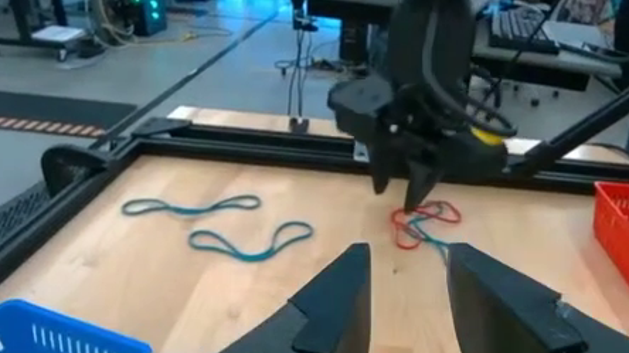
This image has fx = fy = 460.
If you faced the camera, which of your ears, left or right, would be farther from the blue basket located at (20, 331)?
Left.
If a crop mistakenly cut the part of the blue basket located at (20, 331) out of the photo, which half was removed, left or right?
Left.
